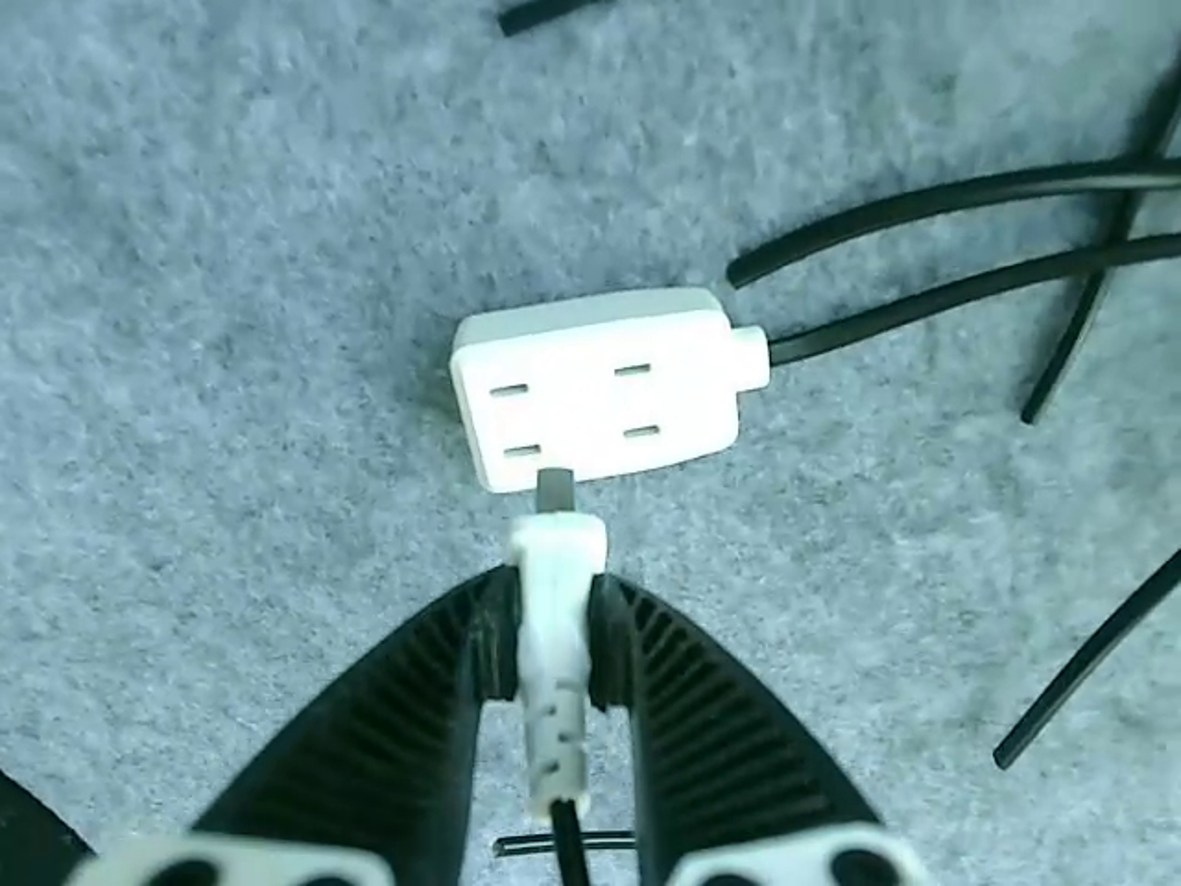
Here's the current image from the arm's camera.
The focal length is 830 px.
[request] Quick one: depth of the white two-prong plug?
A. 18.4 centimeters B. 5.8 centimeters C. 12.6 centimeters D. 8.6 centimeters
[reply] C.
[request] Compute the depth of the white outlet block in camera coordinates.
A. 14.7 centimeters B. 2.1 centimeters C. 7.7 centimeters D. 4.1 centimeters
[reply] A.
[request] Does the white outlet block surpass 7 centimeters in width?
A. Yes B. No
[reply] B.
